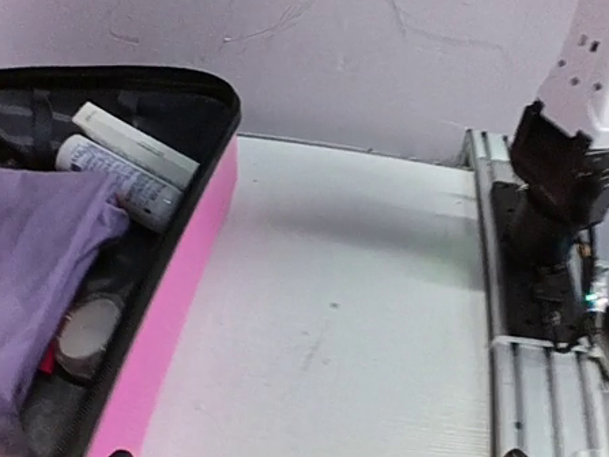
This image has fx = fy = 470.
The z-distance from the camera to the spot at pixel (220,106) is 0.411m.
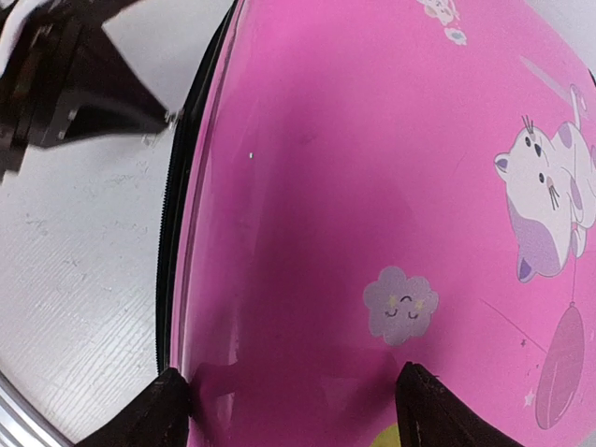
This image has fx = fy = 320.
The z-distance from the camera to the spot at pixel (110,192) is 0.260m.
